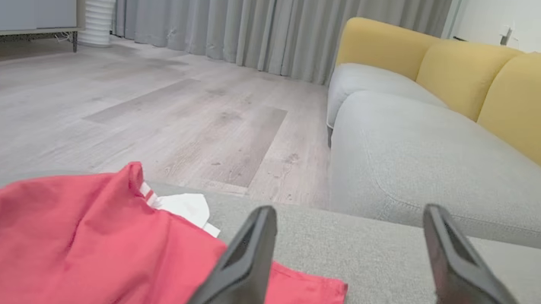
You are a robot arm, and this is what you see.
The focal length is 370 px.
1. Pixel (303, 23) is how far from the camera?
The depth is 11.5 feet.
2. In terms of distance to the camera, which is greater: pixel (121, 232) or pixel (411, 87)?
Pixel (411, 87) is farther.
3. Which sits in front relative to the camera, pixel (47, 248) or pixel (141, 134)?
Pixel (47, 248) is nearer.
